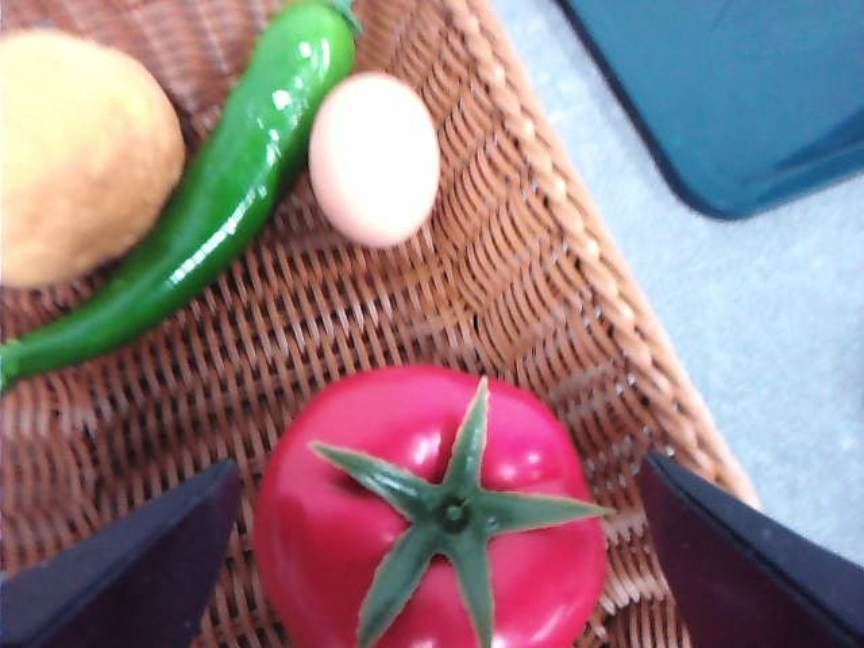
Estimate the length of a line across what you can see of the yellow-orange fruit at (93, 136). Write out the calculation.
Physical size ≈ 6.8 cm
Endpoints: (93, 41), (93, 269)
Size in pixels = 269 - 41 = 228 px
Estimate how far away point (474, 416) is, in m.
0.130
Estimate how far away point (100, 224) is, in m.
0.174
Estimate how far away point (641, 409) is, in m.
0.161
